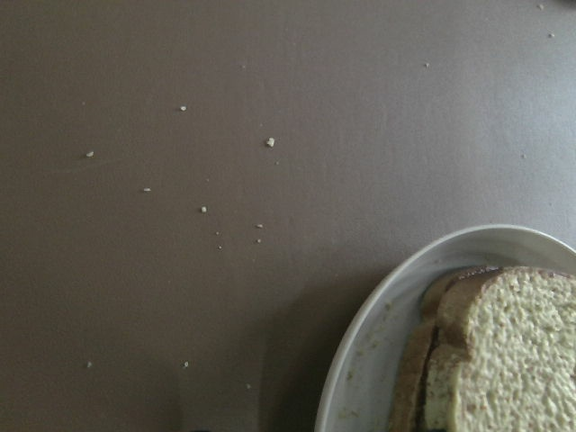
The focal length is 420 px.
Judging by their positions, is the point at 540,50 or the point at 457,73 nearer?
the point at 457,73

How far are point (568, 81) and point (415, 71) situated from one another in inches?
4.91

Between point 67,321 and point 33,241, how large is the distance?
1.24 inches

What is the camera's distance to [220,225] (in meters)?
0.176

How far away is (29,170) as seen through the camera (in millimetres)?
153

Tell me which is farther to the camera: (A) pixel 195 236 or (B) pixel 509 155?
(B) pixel 509 155

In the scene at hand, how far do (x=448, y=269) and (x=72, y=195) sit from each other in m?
0.169

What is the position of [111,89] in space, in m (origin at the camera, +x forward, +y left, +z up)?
(0.168, 0.071, 0.052)

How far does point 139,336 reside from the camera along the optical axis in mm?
159

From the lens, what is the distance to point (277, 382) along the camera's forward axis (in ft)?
0.572

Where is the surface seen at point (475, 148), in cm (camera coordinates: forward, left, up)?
(23.5, -10.5, 3.9)

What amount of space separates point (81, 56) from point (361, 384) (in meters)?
0.178

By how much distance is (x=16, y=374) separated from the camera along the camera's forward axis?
0.143 meters

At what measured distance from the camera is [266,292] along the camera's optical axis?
0.586 ft

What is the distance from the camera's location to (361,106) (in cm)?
21.1

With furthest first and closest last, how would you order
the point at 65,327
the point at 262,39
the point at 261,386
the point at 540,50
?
the point at 540,50 → the point at 262,39 → the point at 261,386 → the point at 65,327

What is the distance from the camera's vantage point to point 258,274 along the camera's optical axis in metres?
0.179

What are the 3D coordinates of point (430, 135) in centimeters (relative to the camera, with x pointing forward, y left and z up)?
(22.4, -7.6, 4.4)

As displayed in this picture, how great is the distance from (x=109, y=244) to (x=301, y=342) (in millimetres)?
88

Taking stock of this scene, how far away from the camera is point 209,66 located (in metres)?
0.185

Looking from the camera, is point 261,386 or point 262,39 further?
point 262,39

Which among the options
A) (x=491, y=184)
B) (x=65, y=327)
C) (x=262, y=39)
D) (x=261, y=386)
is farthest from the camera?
(x=491, y=184)

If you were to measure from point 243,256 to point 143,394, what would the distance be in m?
0.064
